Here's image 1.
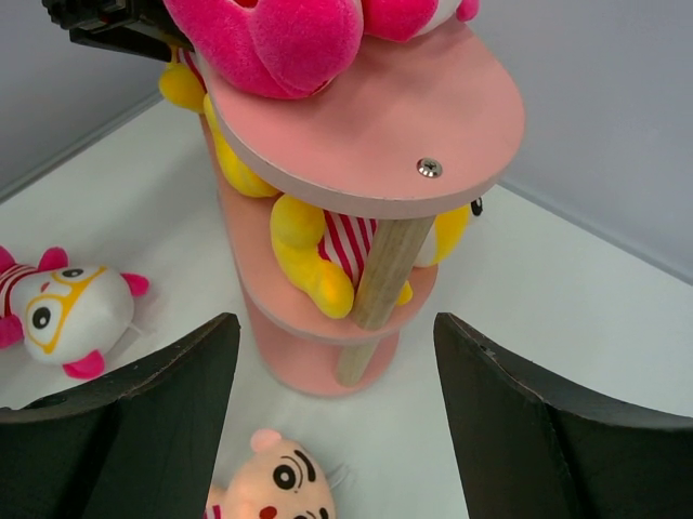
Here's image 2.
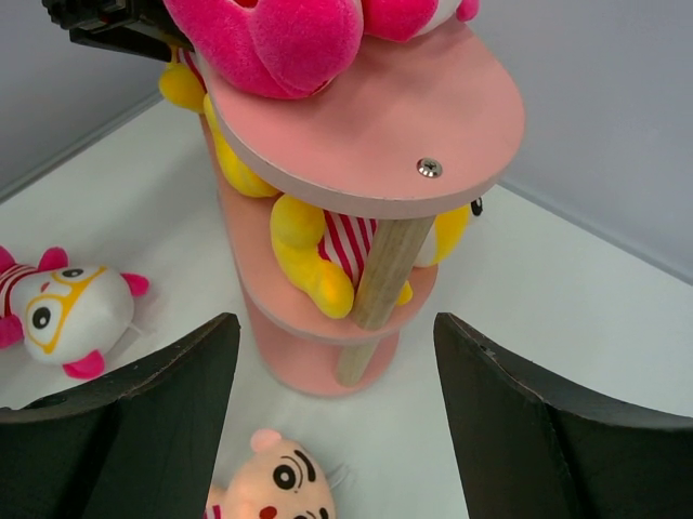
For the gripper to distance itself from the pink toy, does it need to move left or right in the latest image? right
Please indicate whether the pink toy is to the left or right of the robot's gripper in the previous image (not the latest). left
